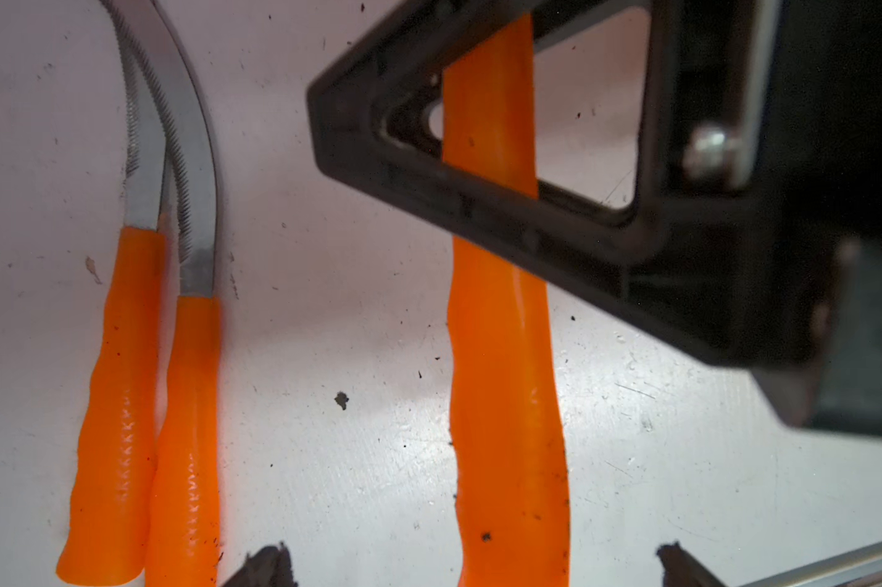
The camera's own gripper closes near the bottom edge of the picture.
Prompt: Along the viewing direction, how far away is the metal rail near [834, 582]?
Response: 226 millimeters

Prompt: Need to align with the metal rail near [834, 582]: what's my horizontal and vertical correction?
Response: 201 millimeters to the right and 126 millimeters down

